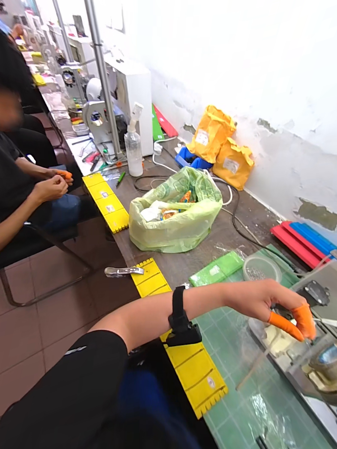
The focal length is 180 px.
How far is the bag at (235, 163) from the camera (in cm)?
75.4
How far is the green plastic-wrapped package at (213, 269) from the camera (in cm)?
53.3
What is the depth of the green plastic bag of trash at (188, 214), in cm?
59.5
